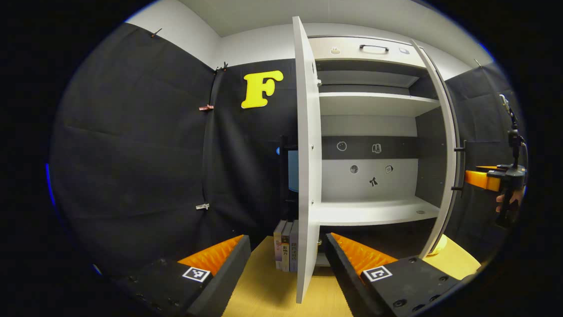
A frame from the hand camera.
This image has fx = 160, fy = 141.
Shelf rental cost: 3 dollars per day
> Tell me how far into the scene the spot at (300, 260) sits, measured from the camera. In inches, please. Number only.
8.8
> Going by depth from the camera, is the spot at (367, 161) the nearer one relative to the spot at (303, 180)? Return a boolean.
False
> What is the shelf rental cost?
The shelf rental cost is 3 dollars per day.
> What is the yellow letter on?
The yellow letter is on the black fabric covering the wall.
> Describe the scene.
A white cabinet with shelves stands open in front of black fabric, with a yellow letter F on the fabric to its left. Two orange and black gripper fingers with printed markers reach in from the bottom. Another orange and black device is visible at the right edge.
> distance from camera to the white cabinet at (368, 103), in inches? Number only.
19.4
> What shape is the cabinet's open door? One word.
Rectangular
> Where along the depth axis is the spot at (213, 257), counting from the camera, in inches? Number only.
3.6
